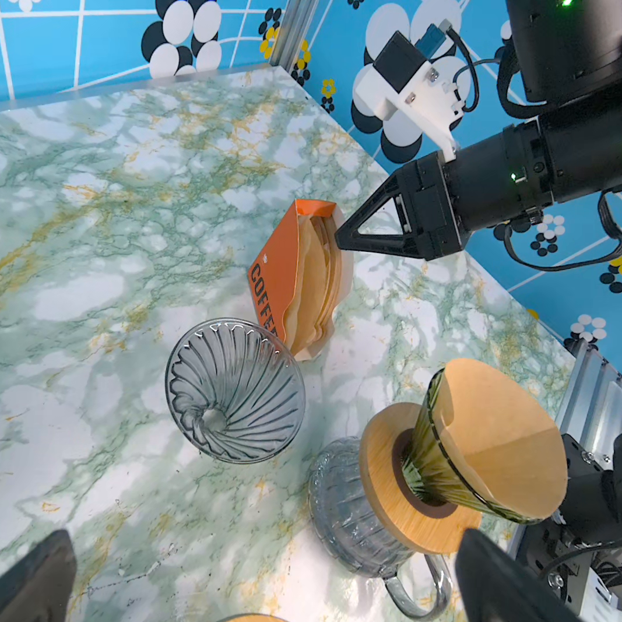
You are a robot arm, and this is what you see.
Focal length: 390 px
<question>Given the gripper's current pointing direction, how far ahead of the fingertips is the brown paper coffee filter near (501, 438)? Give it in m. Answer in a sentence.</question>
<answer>Looking down the gripper's axis, the fingertips are behind the brown paper coffee filter near (501, 438) by 0.150 meters.</answer>
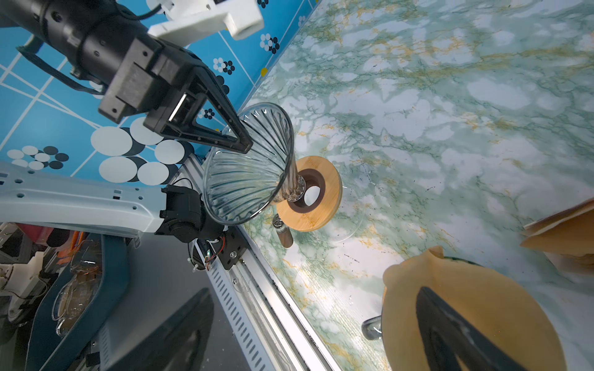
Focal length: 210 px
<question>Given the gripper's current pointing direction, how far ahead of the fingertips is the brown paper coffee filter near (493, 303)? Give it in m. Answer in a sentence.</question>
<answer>Looking down the gripper's axis, the fingertips are behind the brown paper coffee filter near (493, 303) by 0.021 meters.</answer>
